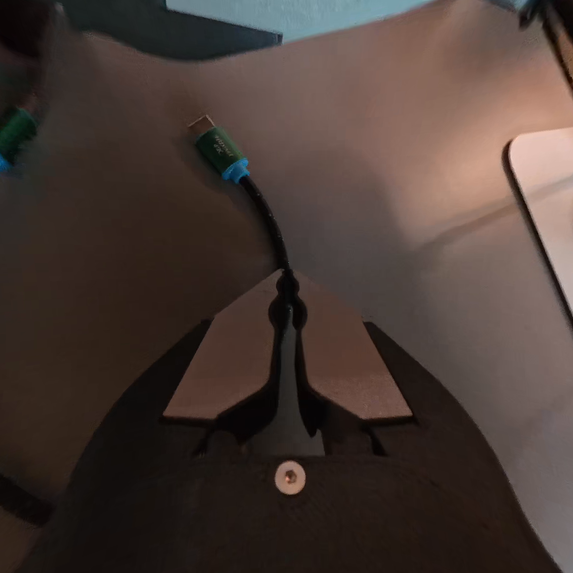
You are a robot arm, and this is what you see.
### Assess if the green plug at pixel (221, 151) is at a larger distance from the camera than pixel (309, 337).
yes

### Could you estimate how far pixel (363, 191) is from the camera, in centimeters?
Pixel (363, 191) sits about 19.0 centimeters away.

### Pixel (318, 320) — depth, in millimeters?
It's roughly 96 millimeters from the lens.

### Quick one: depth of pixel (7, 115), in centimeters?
Close to 13.8 centimeters.

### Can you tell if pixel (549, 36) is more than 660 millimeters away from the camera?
no

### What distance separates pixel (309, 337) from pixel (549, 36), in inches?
Approximately 17.2 inches.

